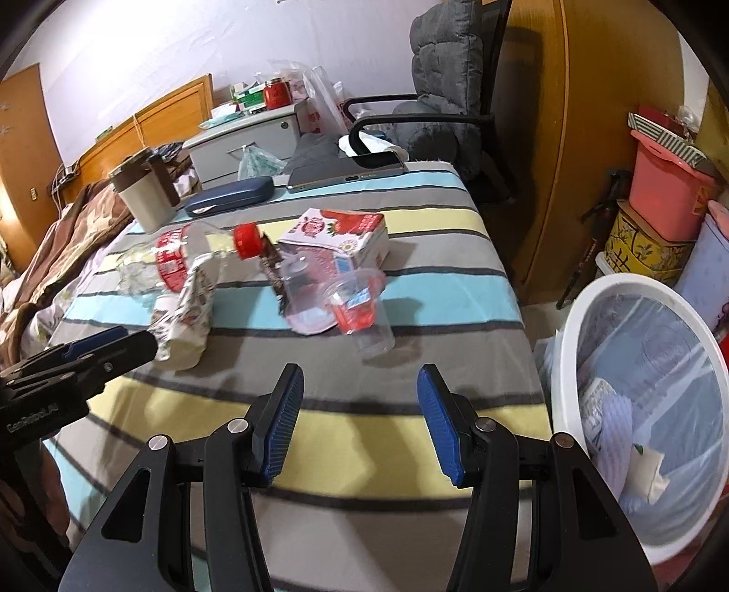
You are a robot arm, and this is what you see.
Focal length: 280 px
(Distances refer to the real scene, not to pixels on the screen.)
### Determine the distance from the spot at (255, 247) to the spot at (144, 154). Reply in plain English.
Just about 31.2 cm.

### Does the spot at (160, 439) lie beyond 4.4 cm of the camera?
yes

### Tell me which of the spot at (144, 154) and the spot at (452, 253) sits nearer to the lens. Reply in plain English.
The spot at (452, 253), by the look of it.

